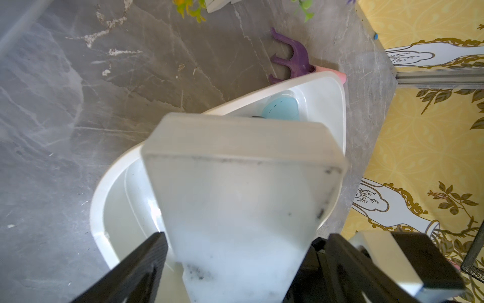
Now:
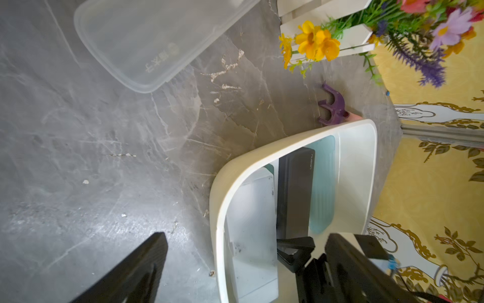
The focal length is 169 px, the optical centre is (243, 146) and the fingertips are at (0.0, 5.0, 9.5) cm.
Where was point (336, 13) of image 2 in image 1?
out of view
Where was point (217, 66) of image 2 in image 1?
[91, 23]
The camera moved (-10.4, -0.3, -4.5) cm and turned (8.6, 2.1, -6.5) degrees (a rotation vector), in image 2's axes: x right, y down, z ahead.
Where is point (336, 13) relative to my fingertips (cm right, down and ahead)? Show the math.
Same point in image 1: out of view, so can't triangulate
Depth by eye ≈ 18.8 cm
Right of the camera ≈ 10.3 cm
Down from the camera ≈ -13.9 cm
From the fingertips = (right, down, depth) − fingertips = (10.3, -13.9, 18.8) − (0.0, 5.0, 9.5) = (10.3, -18.9, 9.3) cm
Would the fingertips close on that exact spot? no
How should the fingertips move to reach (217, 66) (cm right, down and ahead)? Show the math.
Same point in image 1: (91, 23)
Lens distortion: small
With the camera's turn undone = (91, 23) rotated by (-8.6, -2.1, 6.5) degrees = (108, 40)
Parallax in x = 108 − 217 = -109 px
Pixels from centre = 108 − 243 = -135 px
Depth = (focal length × move right − pixels from centre × move ahead) / parallax = (169 × (-10.4) − (-135) × (-4.5)) / (-109) = (-1757.6 − 607.5) / (-109) = -2365.1 / (-109) = 21.7 cm
Right of the camera ≈ -3.3 cm
Down from the camera ≈ -9.7 cm
From the fingertips = (right, down, depth) − fingertips = (-3.3, -9.7, 21.7) − (0.0, 5.0, 9.5) = (-3.3, -14.7, 12.2) cm
Would the fingertips close on that exact spot? no
